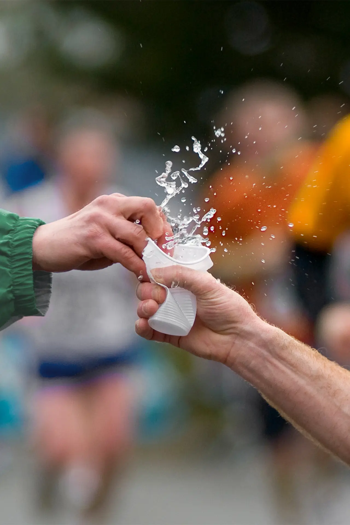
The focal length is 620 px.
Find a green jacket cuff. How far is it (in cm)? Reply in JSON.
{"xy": [24, 273], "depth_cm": 64.3}
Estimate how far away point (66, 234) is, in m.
0.637
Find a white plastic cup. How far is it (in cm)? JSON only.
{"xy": [175, 296], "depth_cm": 61.2}
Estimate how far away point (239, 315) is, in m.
0.625
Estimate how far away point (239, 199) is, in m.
0.892
